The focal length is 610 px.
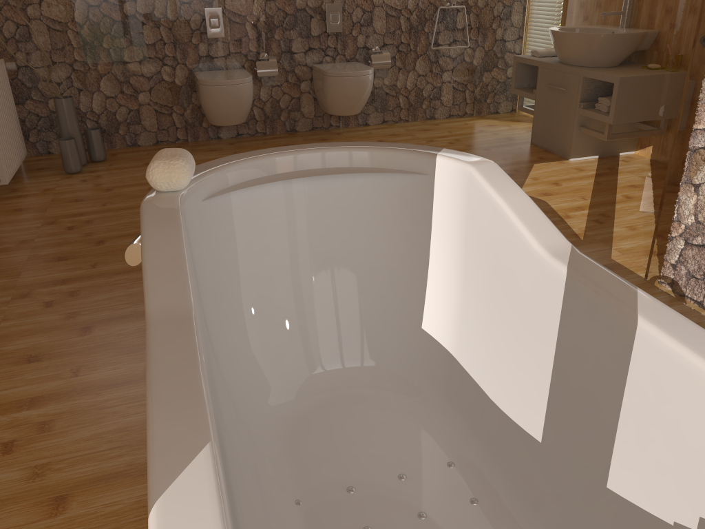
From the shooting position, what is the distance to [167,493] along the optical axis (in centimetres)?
70

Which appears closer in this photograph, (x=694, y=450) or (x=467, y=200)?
(x=694, y=450)

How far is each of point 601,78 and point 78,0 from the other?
337 cm

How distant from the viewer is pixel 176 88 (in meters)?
4.43

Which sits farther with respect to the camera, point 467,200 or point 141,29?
point 141,29

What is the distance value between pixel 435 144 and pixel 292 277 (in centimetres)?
291

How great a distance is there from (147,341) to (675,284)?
6.60 feet

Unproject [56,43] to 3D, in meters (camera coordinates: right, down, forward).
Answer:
(-1.99, -1.48, 4.09)

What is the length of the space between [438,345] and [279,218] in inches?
22.3

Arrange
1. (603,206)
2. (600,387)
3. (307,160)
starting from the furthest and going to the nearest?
(603,206) → (307,160) → (600,387)

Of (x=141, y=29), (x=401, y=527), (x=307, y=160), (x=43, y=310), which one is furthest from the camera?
(x=141, y=29)

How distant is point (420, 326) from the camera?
5.71 ft

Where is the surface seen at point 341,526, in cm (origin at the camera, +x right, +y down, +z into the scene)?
(-2, 57, 132)

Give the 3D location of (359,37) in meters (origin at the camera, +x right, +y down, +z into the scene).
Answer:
(0.06, -1.74, 4.68)

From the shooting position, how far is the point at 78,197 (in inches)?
138

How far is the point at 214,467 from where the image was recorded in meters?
0.74

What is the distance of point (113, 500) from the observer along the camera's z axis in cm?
146

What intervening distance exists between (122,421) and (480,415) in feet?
3.26

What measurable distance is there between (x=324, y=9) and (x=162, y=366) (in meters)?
4.13

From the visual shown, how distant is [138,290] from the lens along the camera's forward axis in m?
2.45

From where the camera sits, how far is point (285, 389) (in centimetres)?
170

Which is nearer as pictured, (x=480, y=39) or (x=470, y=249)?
(x=470, y=249)

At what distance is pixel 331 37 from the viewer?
15.1ft
